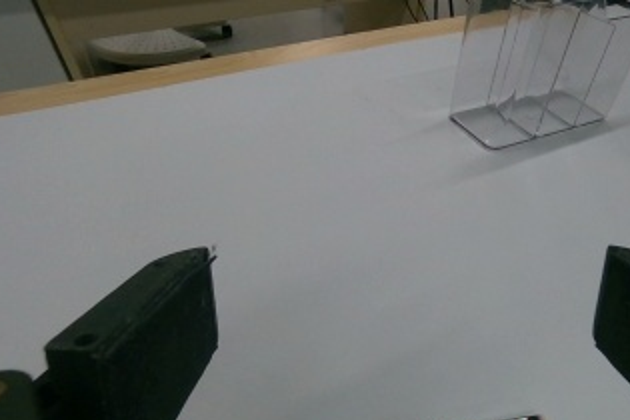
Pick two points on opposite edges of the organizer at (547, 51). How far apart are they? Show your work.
Actual size ≈ 13.2 cm
Edge pixels: (457, 74), (627, 74)
Size in pixels = 627 − 457 = 170 px
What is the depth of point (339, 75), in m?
0.41
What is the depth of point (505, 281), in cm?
23.3
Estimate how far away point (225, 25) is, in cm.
198.6
